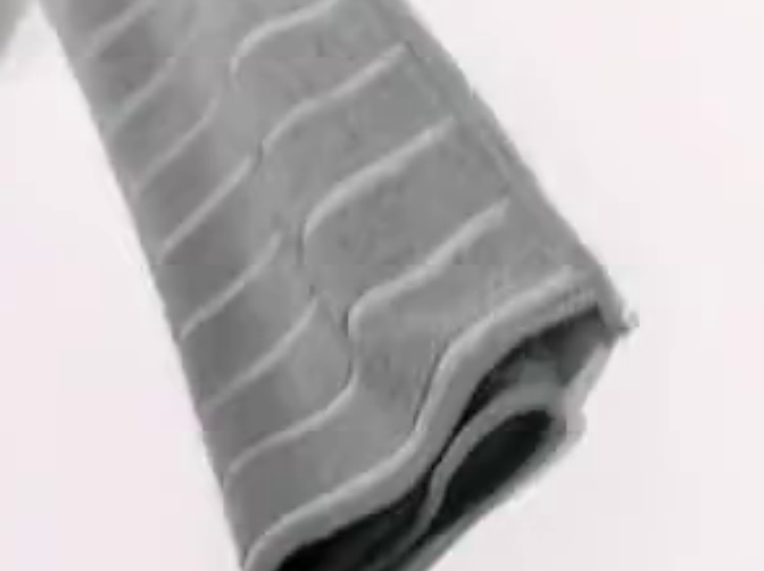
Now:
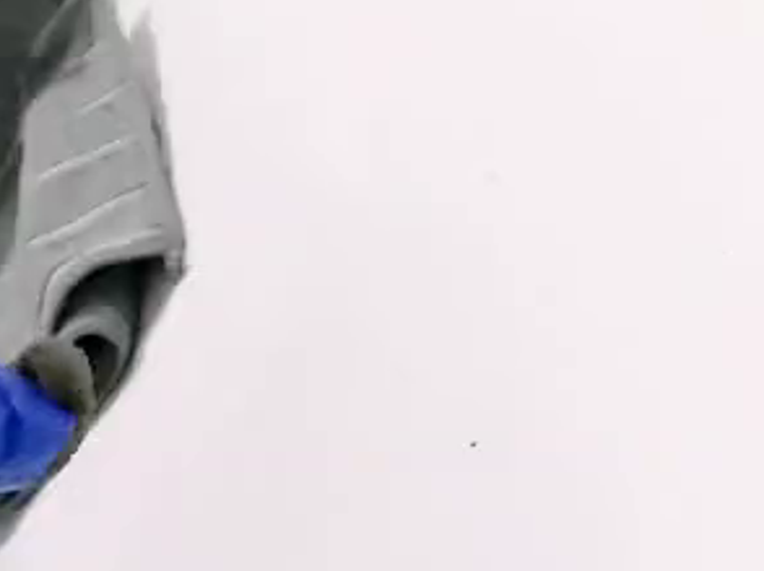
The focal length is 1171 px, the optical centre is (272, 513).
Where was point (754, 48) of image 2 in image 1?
out of view
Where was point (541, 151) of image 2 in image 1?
out of view
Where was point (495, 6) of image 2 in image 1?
out of view
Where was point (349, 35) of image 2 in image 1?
out of view
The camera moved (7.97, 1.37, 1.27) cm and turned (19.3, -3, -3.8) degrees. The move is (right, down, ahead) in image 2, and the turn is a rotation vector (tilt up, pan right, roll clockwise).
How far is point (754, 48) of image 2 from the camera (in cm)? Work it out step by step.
In image 1: out of view, so can't triangulate
Estimated depth ≈ 14.8 cm
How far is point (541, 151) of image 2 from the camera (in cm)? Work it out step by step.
In image 1: out of view, so can't triangulate
Estimated depth ≈ 17.8 cm
